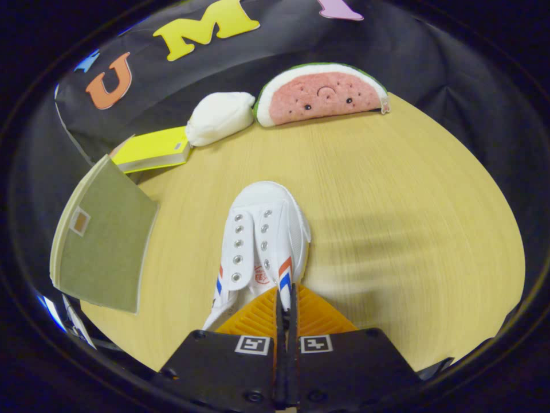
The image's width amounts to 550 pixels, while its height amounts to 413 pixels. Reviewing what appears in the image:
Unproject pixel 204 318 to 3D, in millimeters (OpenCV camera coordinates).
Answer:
(-86, 150, 166)

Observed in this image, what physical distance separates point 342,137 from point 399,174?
142 mm

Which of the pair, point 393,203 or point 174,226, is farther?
point 174,226

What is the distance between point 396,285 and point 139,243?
0.387m

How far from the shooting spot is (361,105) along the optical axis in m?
0.290

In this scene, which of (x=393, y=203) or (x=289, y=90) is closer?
(x=393, y=203)

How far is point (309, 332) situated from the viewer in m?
0.075

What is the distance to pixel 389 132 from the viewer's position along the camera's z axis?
29.0 cm

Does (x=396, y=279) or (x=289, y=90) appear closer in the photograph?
(x=396, y=279)

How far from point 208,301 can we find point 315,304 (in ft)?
0.469

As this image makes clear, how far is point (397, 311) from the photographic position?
4.54 inches

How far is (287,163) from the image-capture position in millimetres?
305

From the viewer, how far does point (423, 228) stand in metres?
0.160

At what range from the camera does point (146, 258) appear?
0.858 feet

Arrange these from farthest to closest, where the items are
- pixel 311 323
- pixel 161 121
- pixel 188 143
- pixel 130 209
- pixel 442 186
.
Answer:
pixel 161 121 → pixel 188 143 → pixel 130 209 → pixel 442 186 → pixel 311 323

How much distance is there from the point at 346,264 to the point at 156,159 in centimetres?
47.6

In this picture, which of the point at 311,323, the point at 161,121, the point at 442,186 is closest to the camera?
the point at 311,323

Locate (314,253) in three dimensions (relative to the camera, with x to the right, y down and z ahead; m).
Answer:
(0.042, 0.057, 0.189)

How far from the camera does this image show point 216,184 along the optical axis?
0.325m

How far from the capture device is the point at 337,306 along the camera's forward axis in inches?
5.60

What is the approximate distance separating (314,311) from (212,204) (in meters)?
0.247

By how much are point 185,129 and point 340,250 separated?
1.511 feet

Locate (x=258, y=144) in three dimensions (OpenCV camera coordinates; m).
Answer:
(-0.036, -0.152, 0.373)
